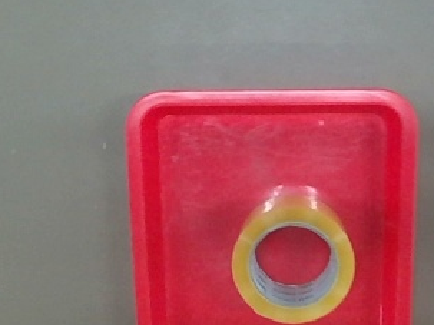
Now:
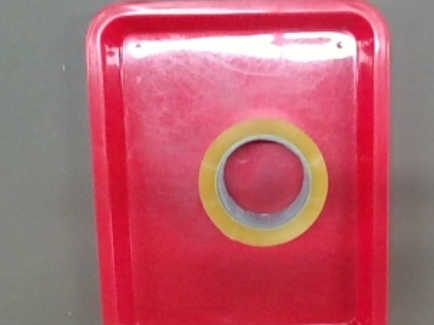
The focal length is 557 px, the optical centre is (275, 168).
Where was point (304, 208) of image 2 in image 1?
[331, 289]
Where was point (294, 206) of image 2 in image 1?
[321, 286]
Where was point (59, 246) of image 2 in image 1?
[100, 310]
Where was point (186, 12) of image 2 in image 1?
[222, 101]
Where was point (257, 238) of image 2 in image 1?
[286, 315]
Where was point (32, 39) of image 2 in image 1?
[75, 119]
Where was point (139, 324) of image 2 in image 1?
out of view
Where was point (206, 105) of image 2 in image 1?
[240, 183]
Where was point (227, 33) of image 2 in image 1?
[260, 116]
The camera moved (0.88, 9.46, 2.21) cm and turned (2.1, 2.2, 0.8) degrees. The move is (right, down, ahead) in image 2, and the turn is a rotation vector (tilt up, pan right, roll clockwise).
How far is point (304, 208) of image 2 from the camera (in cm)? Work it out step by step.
Same point in image 1: (331, 289)
Lens distortion: small
With the camera's turn undone = (331, 289) rotated by (-2.1, -2.2, -0.8) degrees = (312, 309)
Parallax in y = 309 - 208 = 101 px
Pixels from centre = 309 - 168 = 141 px
Depth = (focal length × move down - pixels from centre × move ahead) / parallax = (557 × 9.46 - 141 × 2.21) / 101 = (5269.22 - 311.61) / 101 = 4957.61 / 101 = 49.1 cm
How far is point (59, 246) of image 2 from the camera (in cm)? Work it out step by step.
Same point in image 1: (100, 310)
Lens distortion: small
With the camera's turn undone = (100, 310) rotated by (-2.1, -2.2, -0.8) degrees = (76, 337)
Parallax in y = 337 - 246 = 91 px
Pixels from centre = 337 - 168 = 169 px
Depth = (focal length × move down - pixels from centre × move ahead) / parallax = (557 × 9.46 - 169 × 2.21) / 91 = (5269.22 - 373.49) / 91 = 4895.73 / 91 = 53.8 cm
